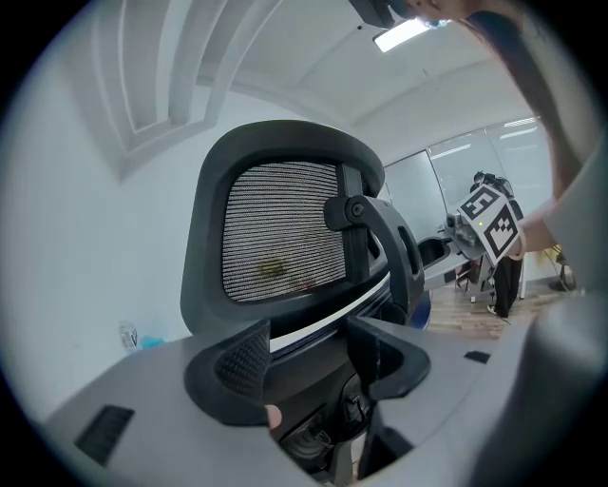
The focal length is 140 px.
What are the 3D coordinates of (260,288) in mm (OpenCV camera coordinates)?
(-33, 33, 101)

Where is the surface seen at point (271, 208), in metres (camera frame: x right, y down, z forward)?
(-0.026, -0.026, 0.104)

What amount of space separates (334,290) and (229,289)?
0.263ft

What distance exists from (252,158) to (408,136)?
3052 mm

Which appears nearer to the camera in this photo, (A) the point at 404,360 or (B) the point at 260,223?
(A) the point at 404,360

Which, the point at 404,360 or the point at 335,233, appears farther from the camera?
the point at 335,233

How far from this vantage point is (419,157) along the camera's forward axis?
181.9 cm

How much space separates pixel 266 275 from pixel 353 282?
0.071 metres

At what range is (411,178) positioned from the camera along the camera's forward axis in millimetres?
2013

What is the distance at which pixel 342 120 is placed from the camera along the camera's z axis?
205.2 cm

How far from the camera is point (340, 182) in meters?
0.114

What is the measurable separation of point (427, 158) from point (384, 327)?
9.702 feet

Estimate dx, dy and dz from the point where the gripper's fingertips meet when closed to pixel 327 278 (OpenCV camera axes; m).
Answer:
(0.010, -0.026, 0.003)

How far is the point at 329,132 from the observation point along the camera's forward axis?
10.0 centimetres

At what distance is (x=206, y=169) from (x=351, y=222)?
0.119m

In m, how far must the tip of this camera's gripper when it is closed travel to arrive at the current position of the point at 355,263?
0.050

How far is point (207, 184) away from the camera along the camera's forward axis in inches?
3.53

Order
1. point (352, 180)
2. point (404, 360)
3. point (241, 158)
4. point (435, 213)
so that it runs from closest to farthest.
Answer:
point (404, 360) → point (241, 158) → point (352, 180) → point (435, 213)

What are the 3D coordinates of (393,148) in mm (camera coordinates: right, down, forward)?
(1574, -1702, 2044)

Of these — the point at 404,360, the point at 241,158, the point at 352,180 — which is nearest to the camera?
the point at 404,360

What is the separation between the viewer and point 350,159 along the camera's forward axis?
11.0cm

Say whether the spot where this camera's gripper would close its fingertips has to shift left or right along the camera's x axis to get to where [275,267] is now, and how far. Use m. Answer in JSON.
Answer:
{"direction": "left", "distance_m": 0.030}

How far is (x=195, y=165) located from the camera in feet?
2.112

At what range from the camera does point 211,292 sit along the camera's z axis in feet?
0.288

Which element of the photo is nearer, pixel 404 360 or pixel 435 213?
pixel 404 360

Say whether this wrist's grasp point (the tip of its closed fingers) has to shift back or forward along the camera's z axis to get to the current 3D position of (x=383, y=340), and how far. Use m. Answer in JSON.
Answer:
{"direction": "back", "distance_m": 0.055}
